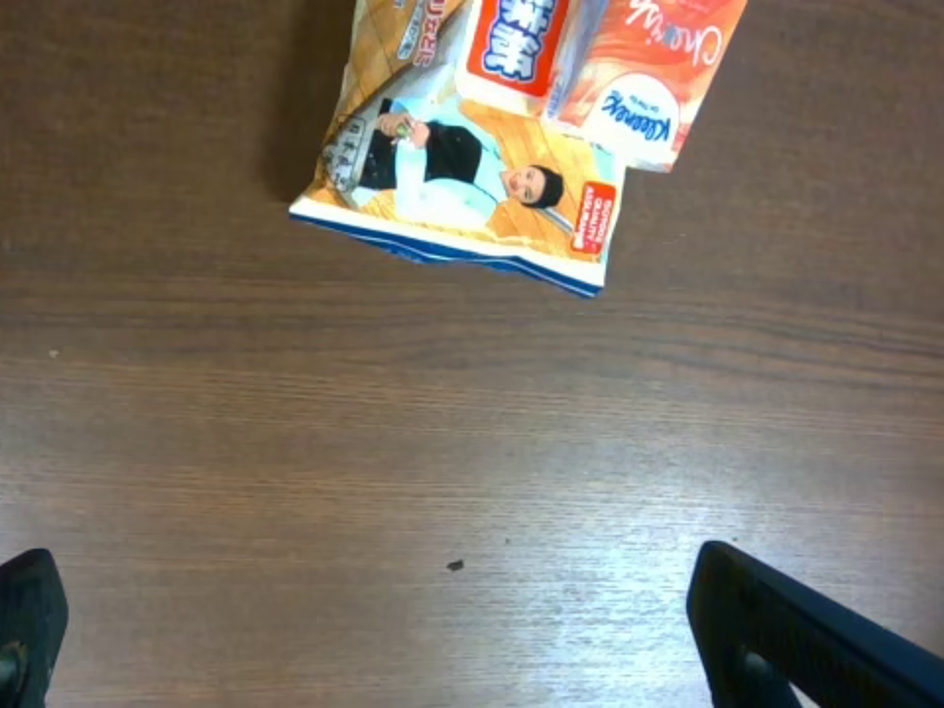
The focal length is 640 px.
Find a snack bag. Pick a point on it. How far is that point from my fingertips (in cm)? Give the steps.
Where the fingertips would meet: pixel (375, 581), depth ≈ 9.5 cm
Snack bag: pixel (455, 179), depth ≈ 22.7 cm
Ahead = object depth - fingertip depth = 22.7 - 9.5 = 13.2 cm
Right of the fingertips ≈ 2.7 cm
Down from the fingertips ≈ -9.6 cm
Total distance = √(ahead² + right² + down²) = √(13.2² + 2.7² + (-9.6)²) = 16.5 cm
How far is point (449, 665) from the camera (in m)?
0.324
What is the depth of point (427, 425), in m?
0.294
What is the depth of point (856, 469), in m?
0.332
